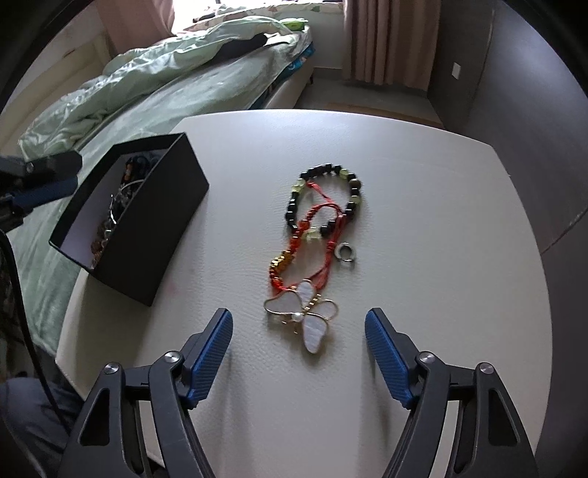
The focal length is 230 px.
Is the black rectangular box at (161, 235) less than 30 centimeters away from where the picture was taken?

Yep.

Where along the depth axis is the surface at (388, 282), counting from the camera?

12.9 centimeters.

Compared with the desk at (441, 220), is the bed at (165, 85) farther from the camera?

Yep.

At what distance from the camera does the surface at (146, 415) appear?

9.3 centimeters.

Please tell me the depth of the surface at (213, 402) as seen from the camera.

10.1 centimeters.

